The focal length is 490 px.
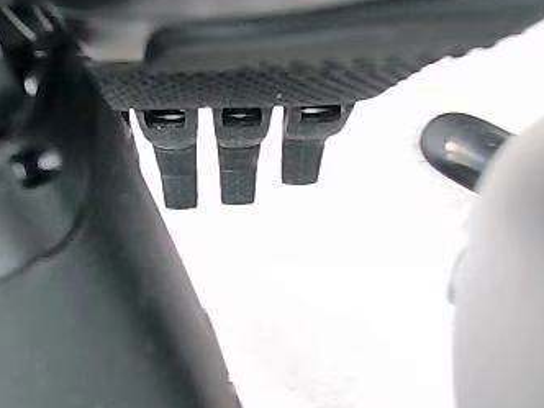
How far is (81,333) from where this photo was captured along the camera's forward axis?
2.29 inches

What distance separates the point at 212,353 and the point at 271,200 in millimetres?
537

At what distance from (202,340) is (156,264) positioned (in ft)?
0.059

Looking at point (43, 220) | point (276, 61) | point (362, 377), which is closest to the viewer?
point (43, 220)

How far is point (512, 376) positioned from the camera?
0.492 feet

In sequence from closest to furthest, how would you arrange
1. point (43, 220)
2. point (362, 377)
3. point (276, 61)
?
point (43, 220) < point (276, 61) < point (362, 377)

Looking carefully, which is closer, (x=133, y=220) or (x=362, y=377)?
(x=133, y=220)

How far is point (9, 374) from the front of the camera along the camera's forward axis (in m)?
0.055

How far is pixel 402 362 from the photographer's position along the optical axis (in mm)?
598

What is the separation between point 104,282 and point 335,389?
1.966ft

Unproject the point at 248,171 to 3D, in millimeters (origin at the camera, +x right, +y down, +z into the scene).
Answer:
(-8, -11, 162)

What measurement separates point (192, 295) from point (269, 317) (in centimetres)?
55.5

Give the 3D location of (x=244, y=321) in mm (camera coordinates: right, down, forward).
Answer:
(-35, 151, 622)

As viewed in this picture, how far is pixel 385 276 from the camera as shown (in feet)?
1.979

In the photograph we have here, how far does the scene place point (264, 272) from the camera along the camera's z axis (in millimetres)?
619

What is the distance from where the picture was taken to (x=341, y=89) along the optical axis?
0.294ft

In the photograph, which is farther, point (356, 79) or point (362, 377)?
point (362, 377)

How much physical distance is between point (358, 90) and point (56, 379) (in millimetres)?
67

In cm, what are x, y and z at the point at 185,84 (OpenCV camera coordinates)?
(-1.5, -2.0, 8.2)

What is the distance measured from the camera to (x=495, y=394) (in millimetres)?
149

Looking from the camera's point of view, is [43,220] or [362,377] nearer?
[43,220]

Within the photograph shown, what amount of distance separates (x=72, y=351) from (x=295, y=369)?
1.934 ft

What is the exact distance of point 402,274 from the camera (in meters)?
0.600
